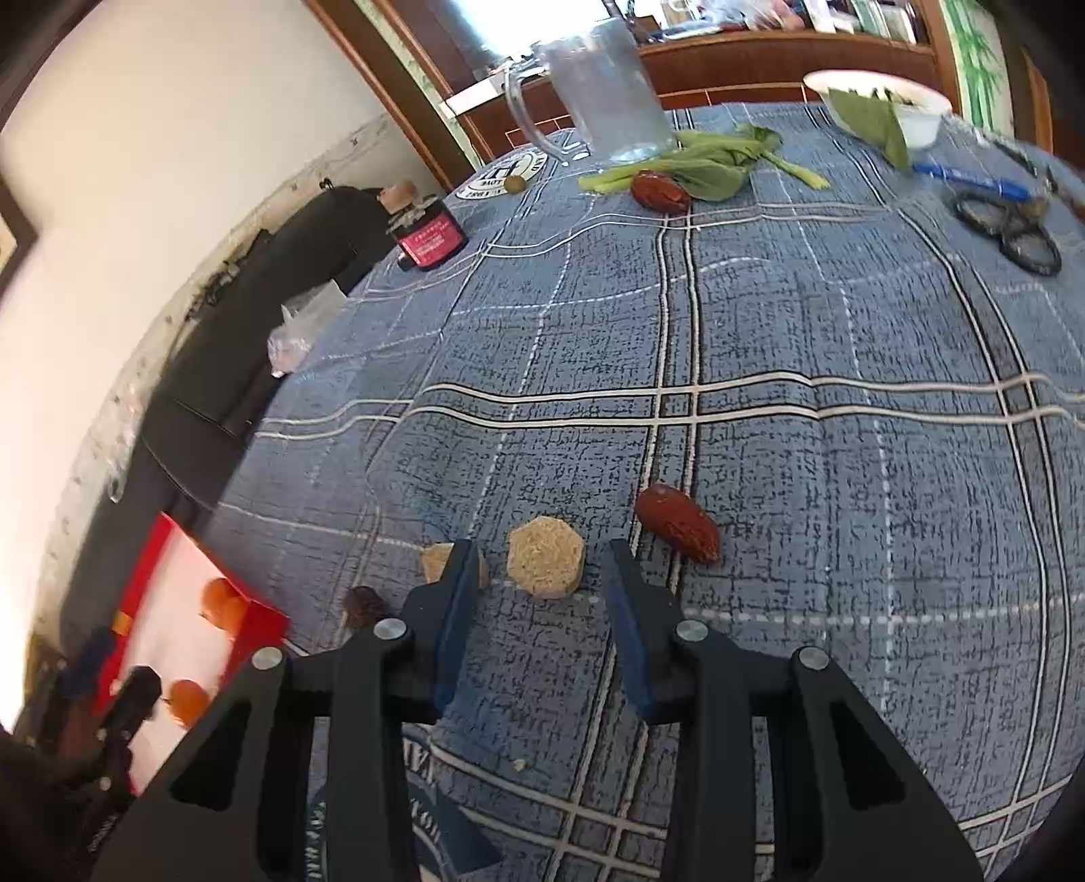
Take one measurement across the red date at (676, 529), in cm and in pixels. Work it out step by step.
True span ≈ 1.6 cm
Opposite edges: (667, 544), (695, 502)
Apparent span = √((695 - 667)² + (544 - 502)²) = 50 px
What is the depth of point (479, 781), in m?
0.105
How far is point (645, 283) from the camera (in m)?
0.205
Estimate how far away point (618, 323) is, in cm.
19.9
